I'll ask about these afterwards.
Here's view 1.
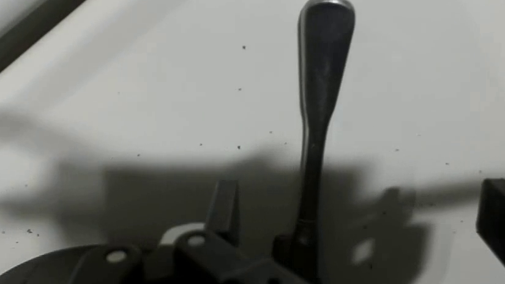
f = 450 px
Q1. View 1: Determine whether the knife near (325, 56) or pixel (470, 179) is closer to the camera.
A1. The knife near (325, 56).

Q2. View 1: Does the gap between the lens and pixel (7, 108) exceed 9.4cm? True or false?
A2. True.

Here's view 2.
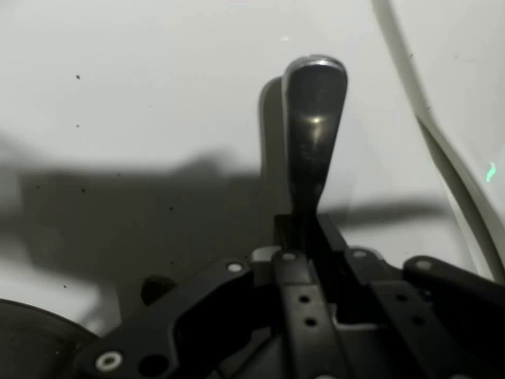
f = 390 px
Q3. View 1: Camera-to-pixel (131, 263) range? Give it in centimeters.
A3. 10.5cm.

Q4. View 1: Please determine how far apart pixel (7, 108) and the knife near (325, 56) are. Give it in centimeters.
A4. 15.0cm.

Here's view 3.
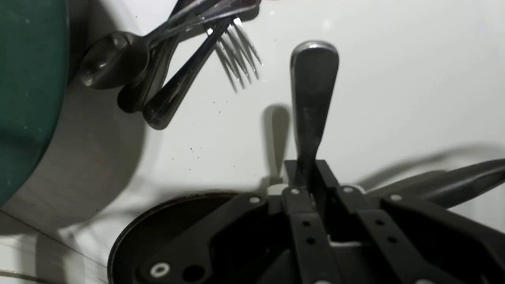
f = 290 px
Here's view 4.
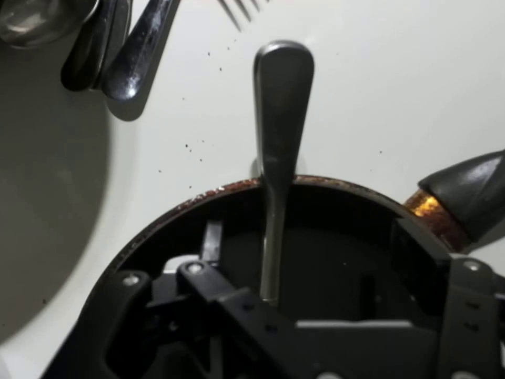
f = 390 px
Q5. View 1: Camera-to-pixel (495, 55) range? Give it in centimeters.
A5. 20.0cm.

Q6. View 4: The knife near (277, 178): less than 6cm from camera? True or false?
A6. False.

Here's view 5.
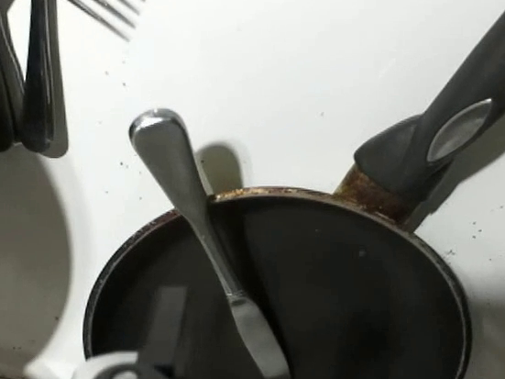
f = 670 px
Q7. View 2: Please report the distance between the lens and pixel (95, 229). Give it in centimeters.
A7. 17.7cm.

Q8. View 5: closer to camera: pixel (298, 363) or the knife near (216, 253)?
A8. The knife near (216, 253).

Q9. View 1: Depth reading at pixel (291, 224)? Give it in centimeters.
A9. 23.8cm.

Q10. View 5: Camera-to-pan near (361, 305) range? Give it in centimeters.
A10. 35.9cm.

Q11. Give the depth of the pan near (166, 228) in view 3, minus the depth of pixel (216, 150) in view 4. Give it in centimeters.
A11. 4.3cm.

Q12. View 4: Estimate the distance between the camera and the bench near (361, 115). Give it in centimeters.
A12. 20.5cm.

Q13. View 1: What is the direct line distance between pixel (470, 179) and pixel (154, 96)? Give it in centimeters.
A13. 16.3cm.

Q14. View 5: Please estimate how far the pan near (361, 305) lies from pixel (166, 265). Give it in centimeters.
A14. 10.7cm.

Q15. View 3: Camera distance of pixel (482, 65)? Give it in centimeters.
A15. 22.6cm.

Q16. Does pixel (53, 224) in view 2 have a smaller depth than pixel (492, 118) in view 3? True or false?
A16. True.

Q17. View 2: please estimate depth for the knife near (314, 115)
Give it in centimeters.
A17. 14.3cm.

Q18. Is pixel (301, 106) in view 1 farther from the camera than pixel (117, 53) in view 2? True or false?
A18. True.

